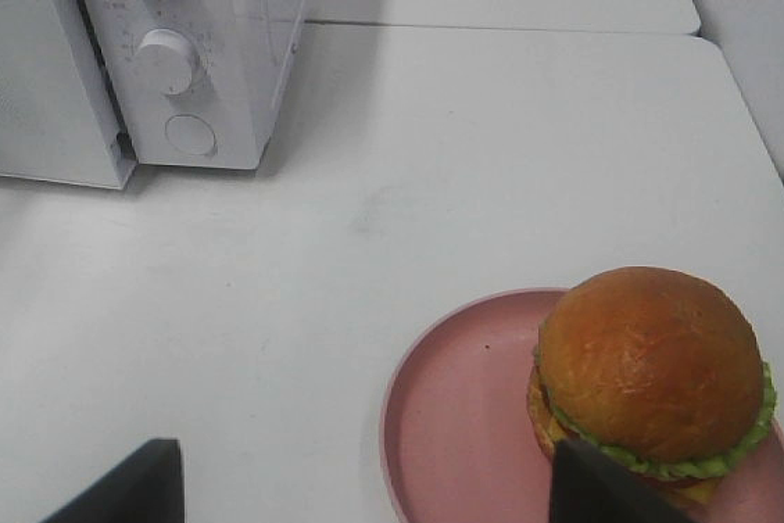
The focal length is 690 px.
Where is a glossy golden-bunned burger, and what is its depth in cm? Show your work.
Pixel: (648, 382)
Edge pixels: (538, 334), (771, 424)
Size in the image = sqrt((771 - 538)^2 + (424 - 334)^2) = 250 px
True size ≈ 10.9 cm
Depth = focal length * true size / size in the image = 690 * 10.9 / 250 = 30.1 cm
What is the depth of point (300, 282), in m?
0.467
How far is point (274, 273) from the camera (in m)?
0.472
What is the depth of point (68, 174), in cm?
53.3
